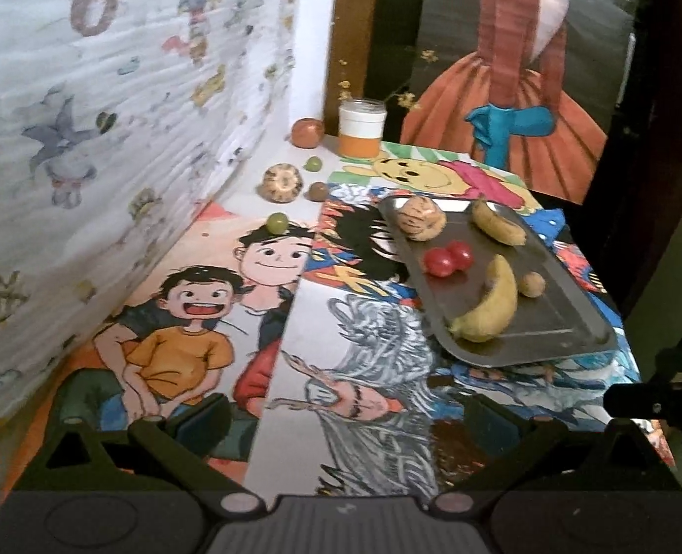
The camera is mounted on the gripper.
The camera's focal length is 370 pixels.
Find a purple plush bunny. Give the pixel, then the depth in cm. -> Purple plush bunny not found
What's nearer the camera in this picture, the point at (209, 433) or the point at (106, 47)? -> point at (209, 433)
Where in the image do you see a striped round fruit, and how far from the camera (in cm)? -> (420, 218), 39.4 cm
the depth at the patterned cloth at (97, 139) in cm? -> 18.1
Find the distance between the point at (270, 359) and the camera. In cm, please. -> 25.4
